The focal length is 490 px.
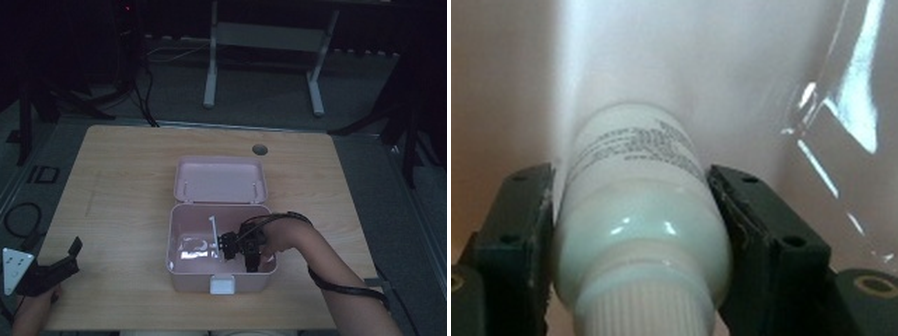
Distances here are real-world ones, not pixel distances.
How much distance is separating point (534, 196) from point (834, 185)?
0.08 meters

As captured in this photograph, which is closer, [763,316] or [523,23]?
[763,316]

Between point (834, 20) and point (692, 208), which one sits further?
point (834, 20)

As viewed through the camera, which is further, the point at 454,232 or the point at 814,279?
the point at 454,232

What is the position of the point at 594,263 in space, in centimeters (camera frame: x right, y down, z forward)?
(-1.2, 1.4, 7.1)

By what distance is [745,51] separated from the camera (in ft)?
0.38

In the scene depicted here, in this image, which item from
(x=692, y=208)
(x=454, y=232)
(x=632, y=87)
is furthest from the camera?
(x=454, y=232)

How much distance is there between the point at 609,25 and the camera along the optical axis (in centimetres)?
11.1

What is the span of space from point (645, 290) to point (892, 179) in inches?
3.59

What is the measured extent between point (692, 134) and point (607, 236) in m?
0.06

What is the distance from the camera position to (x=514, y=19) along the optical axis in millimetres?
108

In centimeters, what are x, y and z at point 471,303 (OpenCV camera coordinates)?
(-2.7, 1.9, 6.2)

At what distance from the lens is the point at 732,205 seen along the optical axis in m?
0.09

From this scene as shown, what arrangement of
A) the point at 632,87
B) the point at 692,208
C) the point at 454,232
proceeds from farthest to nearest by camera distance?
1. the point at 454,232
2. the point at 632,87
3. the point at 692,208

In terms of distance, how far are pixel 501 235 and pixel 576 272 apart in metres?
0.01

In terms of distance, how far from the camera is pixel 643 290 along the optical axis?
0.07m

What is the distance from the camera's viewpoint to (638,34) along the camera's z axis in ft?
0.37

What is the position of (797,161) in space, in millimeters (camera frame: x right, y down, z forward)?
(30, -2, 130)

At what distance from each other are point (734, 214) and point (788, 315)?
0.02 meters

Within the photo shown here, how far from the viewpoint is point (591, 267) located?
7.0cm

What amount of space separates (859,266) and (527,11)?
0.365 ft

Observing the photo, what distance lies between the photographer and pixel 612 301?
0.210ft

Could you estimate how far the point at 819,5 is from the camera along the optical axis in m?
0.11
